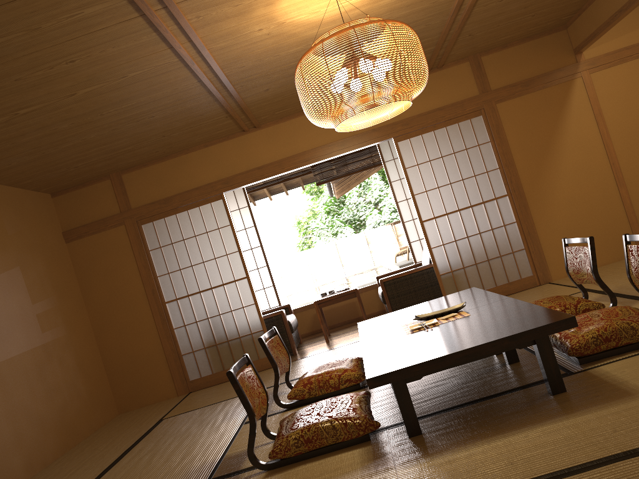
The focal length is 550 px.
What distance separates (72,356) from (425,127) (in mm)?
4257

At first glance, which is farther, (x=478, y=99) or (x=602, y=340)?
(x=478, y=99)

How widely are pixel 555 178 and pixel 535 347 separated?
3606mm

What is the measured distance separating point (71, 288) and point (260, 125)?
2629 millimetres

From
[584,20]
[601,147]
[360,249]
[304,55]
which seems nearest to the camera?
[304,55]

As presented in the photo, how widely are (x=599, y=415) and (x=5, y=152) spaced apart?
444 cm

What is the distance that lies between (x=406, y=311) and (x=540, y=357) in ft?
5.68

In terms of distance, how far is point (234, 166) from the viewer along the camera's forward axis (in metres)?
5.91

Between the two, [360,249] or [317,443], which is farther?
[360,249]

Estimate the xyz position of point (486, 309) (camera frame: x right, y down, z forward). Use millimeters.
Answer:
(1016, 356, 3367)

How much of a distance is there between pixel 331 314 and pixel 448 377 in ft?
13.5

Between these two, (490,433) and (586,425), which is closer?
(586,425)

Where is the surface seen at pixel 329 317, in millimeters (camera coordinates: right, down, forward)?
(132, 916, 7537)

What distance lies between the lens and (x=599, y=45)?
5.72 metres

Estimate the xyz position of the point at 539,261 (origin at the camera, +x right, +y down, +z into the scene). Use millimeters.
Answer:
(2283, 115, 5742)

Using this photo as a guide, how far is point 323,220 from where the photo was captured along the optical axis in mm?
19252

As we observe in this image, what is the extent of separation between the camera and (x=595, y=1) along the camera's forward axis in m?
5.09

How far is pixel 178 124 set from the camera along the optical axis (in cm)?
502

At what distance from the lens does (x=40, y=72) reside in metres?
3.26

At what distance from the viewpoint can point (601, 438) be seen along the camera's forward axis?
2.06m

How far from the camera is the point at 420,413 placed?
2.96 m

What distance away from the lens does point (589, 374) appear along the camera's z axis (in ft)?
9.03

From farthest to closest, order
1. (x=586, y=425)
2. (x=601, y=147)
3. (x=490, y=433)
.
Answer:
(x=601, y=147) > (x=490, y=433) > (x=586, y=425)
